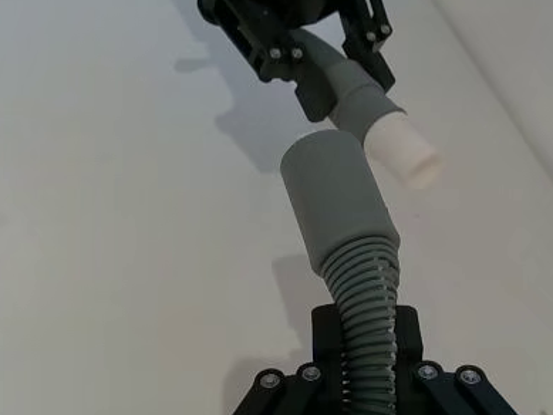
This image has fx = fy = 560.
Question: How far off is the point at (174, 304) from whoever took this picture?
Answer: roughly 304 mm

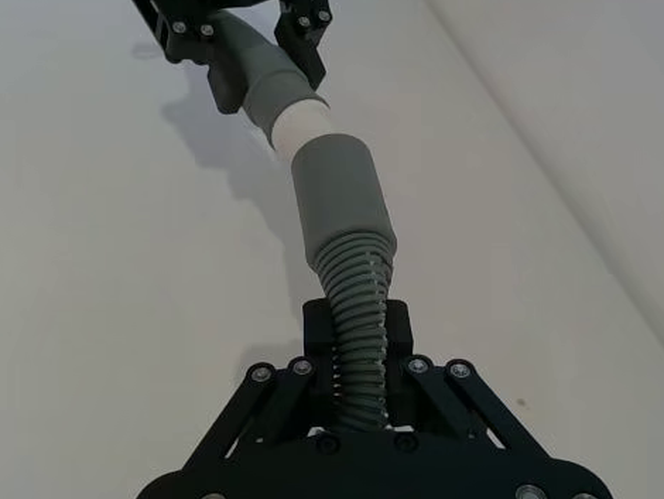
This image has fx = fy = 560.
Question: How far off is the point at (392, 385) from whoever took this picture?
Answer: roughly 153 mm

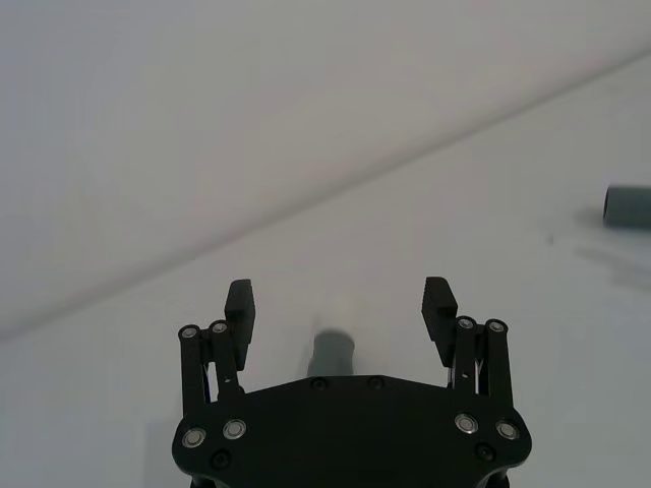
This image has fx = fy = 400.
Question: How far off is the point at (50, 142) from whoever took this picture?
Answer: roughly 303 mm

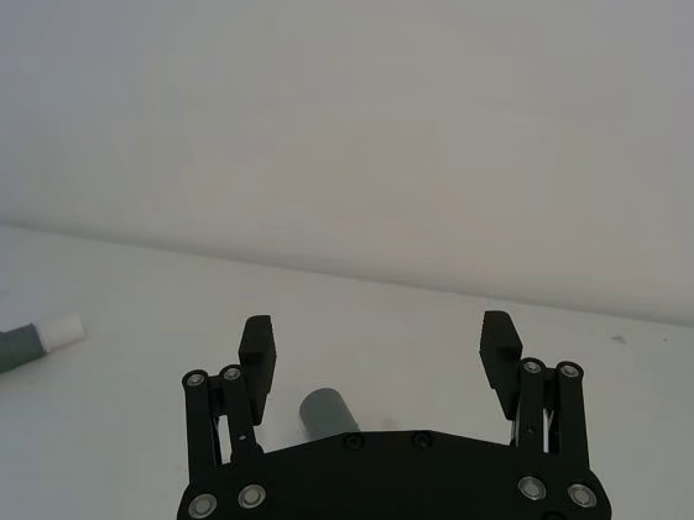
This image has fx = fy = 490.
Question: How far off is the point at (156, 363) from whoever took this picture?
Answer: roughly 380 mm

